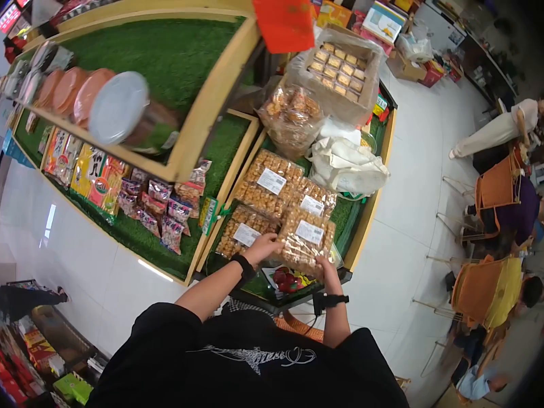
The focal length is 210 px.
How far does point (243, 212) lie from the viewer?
728 mm

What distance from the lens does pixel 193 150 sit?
30.5 cm

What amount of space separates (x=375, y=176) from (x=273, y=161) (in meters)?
0.366

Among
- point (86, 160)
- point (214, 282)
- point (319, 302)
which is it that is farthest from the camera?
point (86, 160)

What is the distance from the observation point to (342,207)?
825 mm

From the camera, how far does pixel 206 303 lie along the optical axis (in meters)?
0.315

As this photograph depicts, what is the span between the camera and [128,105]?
16.4 centimetres

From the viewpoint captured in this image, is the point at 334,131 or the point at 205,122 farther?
the point at 334,131

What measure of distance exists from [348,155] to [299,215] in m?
0.302

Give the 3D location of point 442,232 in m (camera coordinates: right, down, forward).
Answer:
(1.657, 0.282, 1.498)

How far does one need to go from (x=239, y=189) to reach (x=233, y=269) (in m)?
0.318

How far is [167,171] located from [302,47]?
300 mm

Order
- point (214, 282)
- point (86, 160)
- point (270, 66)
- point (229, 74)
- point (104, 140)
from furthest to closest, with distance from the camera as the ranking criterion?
point (86, 160) → point (270, 66) → point (214, 282) → point (229, 74) → point (104, 140)

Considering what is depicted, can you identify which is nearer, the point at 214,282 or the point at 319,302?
the point at 214,282

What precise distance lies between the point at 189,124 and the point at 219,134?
424 mm

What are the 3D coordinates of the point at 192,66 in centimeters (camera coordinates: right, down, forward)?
(-14.1, -25.0, 29.9)

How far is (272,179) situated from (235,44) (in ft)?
1.531

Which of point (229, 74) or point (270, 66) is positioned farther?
point (270, 66)

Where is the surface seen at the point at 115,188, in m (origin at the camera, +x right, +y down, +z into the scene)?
(-0.609, -0.058, 0.647)

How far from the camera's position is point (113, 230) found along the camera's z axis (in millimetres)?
646

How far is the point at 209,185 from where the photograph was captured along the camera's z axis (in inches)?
26.96

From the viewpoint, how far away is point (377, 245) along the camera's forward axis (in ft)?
4.527

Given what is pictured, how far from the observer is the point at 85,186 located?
0.637 m
